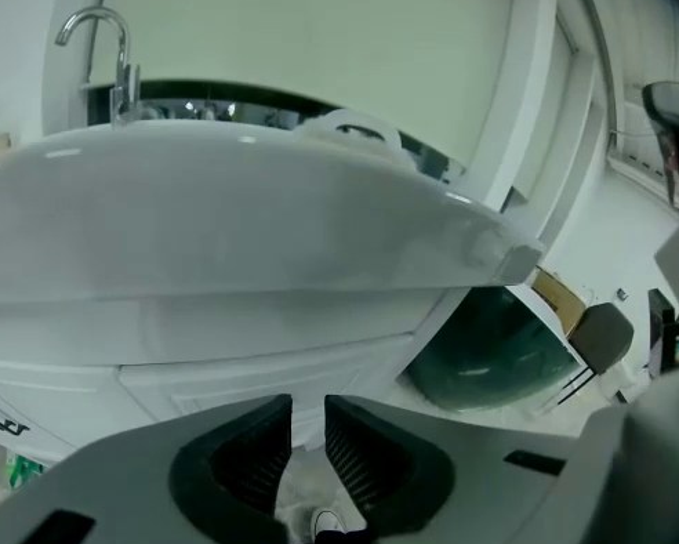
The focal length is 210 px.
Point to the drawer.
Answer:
(262, 365)

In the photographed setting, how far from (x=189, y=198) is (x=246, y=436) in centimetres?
8.7

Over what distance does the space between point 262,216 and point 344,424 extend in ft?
0.31

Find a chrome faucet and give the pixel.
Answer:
(120, 90)

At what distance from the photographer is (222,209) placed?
0.217 ft

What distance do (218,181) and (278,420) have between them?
0.321 ft

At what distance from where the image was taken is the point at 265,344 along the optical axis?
0.437ft

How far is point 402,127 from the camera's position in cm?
73.0

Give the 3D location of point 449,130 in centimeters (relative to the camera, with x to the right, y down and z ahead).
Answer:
(49.6, -62.6, 81.1)

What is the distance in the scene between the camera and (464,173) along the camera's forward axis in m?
1.01

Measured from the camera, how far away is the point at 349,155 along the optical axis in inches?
3.12

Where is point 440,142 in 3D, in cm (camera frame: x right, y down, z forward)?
(45.6, -57.0, 83.4)

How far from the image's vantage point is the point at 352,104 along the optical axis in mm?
607

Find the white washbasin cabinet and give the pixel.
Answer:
[209, 235]

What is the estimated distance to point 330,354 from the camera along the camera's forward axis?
18.1 centimetres

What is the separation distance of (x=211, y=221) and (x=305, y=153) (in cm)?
4.2

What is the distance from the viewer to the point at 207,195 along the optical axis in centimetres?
6.1
